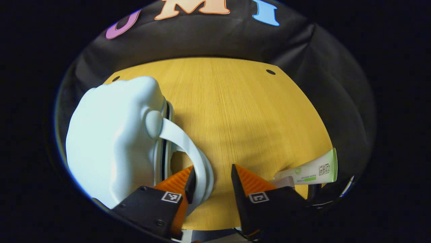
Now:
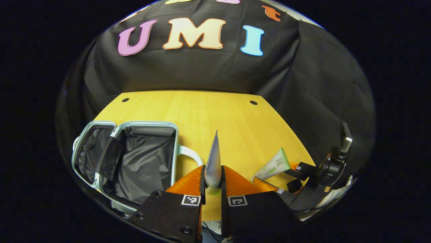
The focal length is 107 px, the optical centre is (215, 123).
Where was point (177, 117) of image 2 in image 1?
[173, 89]
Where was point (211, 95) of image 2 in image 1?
[218, 62]
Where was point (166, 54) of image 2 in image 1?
[160, 24]
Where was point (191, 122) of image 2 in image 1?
[192, 93]
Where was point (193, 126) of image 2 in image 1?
[193, 99]
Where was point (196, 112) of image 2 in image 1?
[198, 82]
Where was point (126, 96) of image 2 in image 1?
[117, 75]
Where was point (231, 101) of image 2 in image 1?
[244, 69]
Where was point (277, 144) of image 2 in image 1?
[303, 128]
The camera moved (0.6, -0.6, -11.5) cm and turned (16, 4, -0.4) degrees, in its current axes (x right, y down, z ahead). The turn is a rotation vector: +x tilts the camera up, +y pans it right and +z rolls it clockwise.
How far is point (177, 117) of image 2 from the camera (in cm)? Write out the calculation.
In image 1: (173, 89)
Lens distortion: too large to triangulate
Depth ~ 43.6 cm
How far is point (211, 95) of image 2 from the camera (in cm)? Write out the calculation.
In image 1: (218, 62)
Lens distortion: too large to triangulate
Depth ~ 64.2 cm
